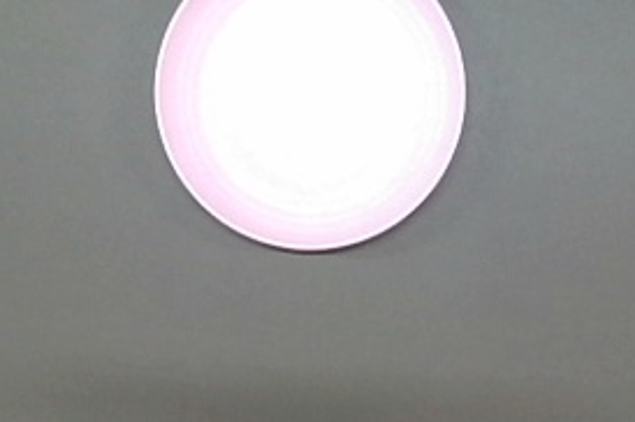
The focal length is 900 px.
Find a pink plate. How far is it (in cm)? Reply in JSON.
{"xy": [311, 91], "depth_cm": 58.4}
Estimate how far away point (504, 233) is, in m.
0.60
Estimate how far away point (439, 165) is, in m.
0.57
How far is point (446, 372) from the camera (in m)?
0.61
